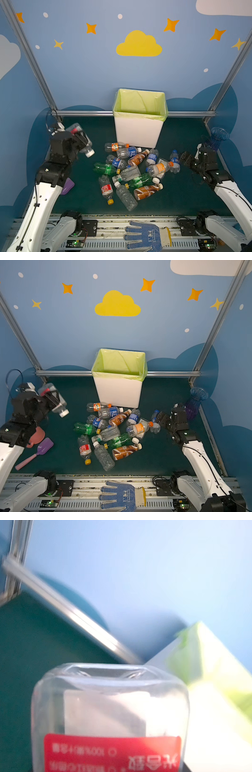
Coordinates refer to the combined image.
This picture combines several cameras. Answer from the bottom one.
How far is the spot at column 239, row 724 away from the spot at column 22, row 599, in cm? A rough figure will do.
60 cm
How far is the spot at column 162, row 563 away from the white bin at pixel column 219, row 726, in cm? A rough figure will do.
37 cm
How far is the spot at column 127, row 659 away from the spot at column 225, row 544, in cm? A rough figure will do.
36 cm
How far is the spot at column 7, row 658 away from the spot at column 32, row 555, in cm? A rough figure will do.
30 cm
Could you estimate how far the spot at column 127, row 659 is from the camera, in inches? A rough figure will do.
21 in
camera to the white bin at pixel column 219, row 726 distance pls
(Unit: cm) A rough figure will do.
32 cm
